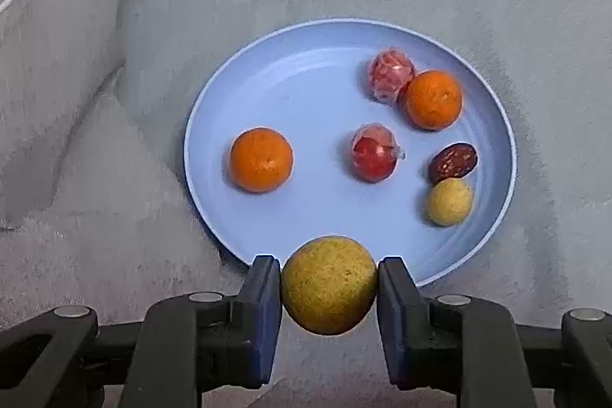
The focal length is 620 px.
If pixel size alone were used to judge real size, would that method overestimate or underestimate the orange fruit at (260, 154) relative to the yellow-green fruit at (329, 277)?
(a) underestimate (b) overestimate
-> (a)
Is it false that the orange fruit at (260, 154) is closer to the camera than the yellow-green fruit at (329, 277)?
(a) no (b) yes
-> (b)
